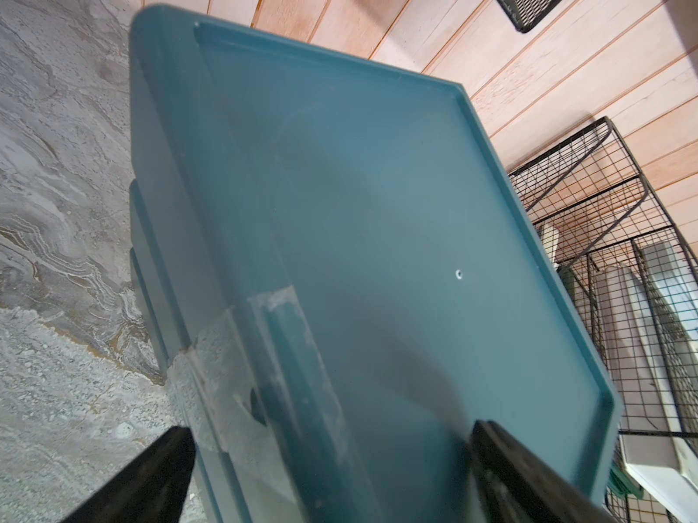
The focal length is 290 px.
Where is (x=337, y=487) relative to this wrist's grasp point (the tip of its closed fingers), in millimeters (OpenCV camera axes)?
(3, -7, -32)

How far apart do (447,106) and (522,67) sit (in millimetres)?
286

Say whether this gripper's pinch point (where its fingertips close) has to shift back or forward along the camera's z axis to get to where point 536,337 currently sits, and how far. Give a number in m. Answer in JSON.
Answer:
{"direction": "forward", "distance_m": 0.057}

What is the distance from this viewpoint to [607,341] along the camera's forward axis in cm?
39.6

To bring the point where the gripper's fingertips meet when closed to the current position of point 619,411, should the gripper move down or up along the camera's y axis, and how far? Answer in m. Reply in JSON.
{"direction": "down", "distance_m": 0.025}

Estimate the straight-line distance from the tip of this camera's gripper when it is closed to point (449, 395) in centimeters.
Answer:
4.1

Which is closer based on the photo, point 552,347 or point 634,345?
point 552,347

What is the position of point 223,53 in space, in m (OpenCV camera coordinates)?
(-0.041, -0.063, 0.094)

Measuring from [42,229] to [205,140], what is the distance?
0.808 ft

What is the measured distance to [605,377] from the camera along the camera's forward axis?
0.573 ft

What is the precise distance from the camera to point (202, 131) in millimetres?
76

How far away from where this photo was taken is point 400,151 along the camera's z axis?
136 millimetres

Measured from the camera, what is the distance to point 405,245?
11.5 centimetres

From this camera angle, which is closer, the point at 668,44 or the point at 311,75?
the point at 311,75

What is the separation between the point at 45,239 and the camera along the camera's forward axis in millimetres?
215

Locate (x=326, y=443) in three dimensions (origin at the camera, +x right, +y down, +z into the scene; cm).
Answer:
(-0.5, 3.8, 6.3)

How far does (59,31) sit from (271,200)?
0.375 metres

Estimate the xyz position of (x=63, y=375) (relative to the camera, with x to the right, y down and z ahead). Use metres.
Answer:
(-0.205, 0.076, 0.196)

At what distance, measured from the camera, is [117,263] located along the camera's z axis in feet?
0.778

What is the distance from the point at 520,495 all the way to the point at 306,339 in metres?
0.063

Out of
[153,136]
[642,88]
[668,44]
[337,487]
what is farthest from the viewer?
[642,88]

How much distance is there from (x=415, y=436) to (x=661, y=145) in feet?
1.929

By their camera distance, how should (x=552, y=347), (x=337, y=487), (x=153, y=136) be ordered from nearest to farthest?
(x=337, y=487)
(x=153, y=136)
(x=552, y=347)

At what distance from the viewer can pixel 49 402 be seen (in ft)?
0.613

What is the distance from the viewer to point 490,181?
0.181 metres

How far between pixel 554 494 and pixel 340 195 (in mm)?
92

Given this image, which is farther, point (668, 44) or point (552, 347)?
point (668, 44)
